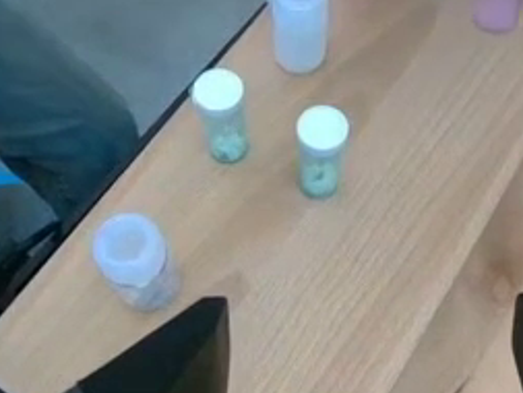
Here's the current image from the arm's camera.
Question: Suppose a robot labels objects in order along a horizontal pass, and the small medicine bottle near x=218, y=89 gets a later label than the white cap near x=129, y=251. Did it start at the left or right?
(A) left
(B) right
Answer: A

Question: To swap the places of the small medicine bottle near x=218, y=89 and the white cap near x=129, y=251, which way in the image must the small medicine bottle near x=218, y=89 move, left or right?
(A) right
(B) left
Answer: B

